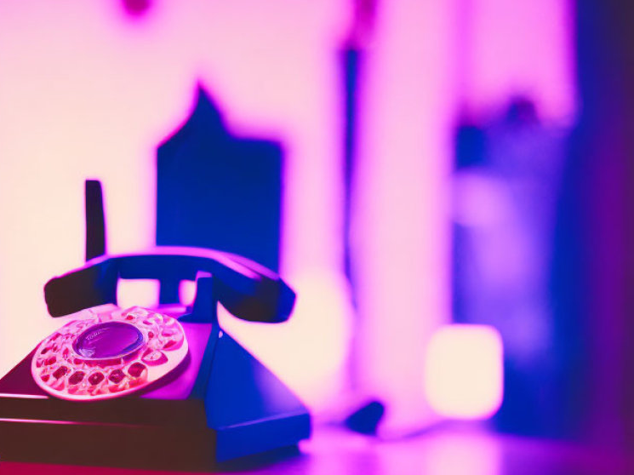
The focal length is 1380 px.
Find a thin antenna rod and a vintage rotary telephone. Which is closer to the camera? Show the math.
Thin antenna rod: at (94, 220), depth: about 118.5 cm
Vintage rotary telephone: at (146, 367), depth: about 101.4 cm
Depths: 101.4 < 118.5
Answer: vintage rotary telephone
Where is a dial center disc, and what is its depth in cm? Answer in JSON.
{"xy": [108, 340], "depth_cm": 105.7}
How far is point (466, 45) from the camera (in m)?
1.195
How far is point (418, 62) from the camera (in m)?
1.206
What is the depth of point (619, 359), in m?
1.140
